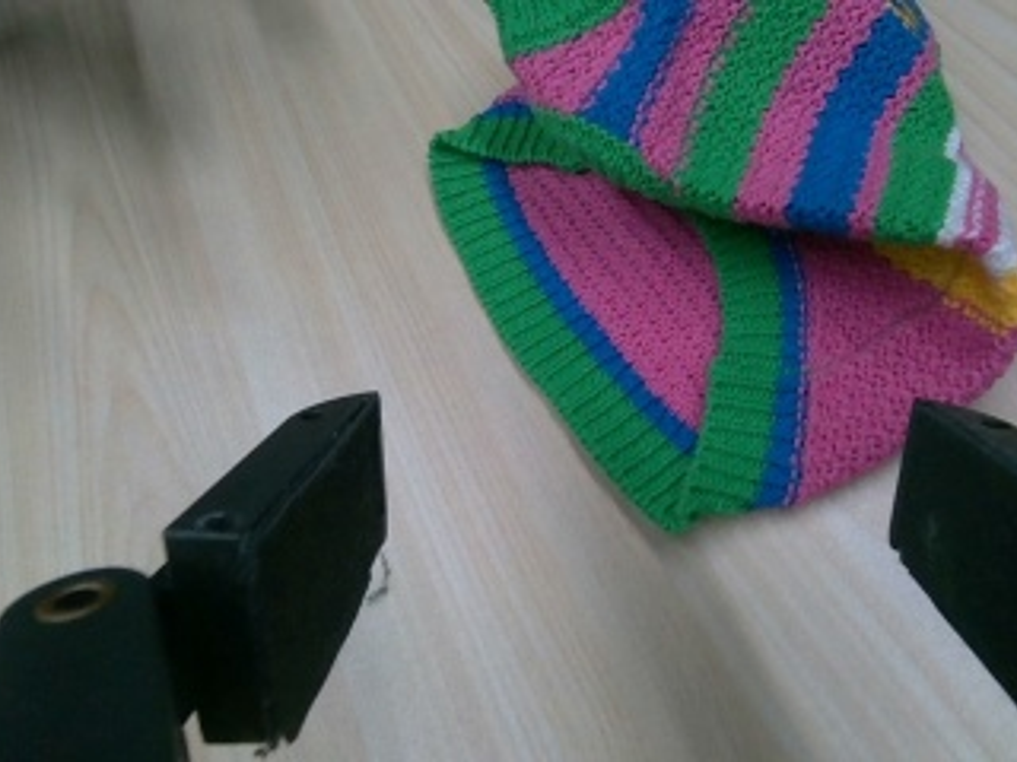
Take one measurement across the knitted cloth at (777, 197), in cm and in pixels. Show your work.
Physical size ≈ 13.0 cm
Edge pixels: (491, 314), (953, 126)
Size in pixels = √((953 - 491)² + (314 - 126)²) = 499 px
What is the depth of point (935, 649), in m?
0.148
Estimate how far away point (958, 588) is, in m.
0.083
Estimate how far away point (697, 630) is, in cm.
15.7
